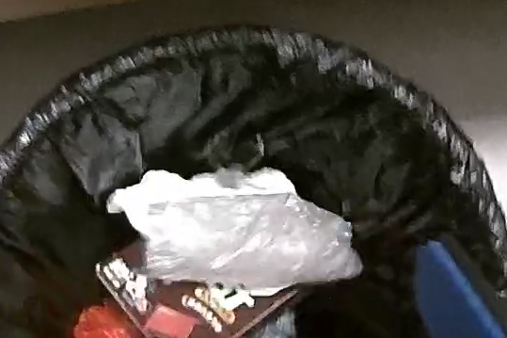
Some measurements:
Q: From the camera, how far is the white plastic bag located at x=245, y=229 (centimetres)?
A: 35.6 centimetres.
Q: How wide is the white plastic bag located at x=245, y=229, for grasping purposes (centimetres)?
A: I'd put it at 7.5 centimetres.
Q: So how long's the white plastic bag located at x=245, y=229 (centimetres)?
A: It's about 13.6 centimetres long.
